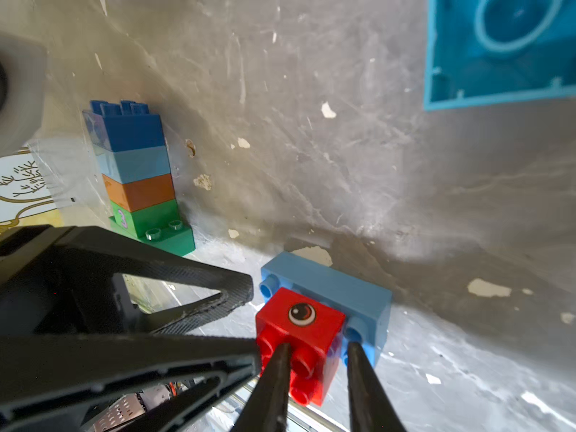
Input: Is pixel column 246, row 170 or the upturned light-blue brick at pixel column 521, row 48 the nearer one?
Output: The upturned light-blue brick at pixel column 521, row 48, I think.
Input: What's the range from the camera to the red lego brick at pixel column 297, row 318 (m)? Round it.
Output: Approximately 0.09 metres.
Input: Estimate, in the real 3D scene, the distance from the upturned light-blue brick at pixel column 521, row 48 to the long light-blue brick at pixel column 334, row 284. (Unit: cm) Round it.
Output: Around 9 centimetres.
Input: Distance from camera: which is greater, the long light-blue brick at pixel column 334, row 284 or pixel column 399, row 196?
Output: The long light-blue brick at pixel column 334, row 284, I'd say.
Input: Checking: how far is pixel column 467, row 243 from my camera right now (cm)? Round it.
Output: Its depth is about 8 centimetres.
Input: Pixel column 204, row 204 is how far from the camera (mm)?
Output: 176 millimetres.
